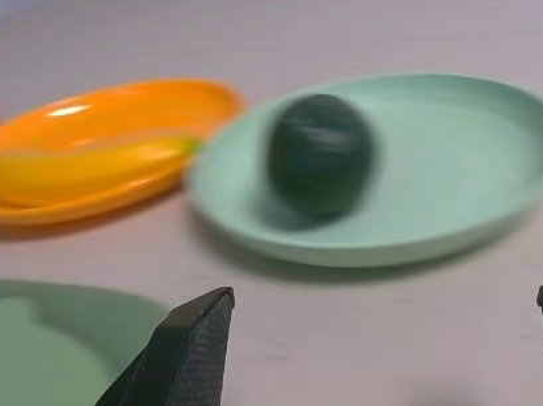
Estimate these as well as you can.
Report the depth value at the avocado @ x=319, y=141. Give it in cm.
21.5 cm
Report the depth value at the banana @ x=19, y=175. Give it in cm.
27.2 cm
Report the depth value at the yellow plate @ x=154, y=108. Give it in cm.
37.7 cm
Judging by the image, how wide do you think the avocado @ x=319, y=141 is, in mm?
46 mm
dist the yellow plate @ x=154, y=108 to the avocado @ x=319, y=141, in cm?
21.6 cm
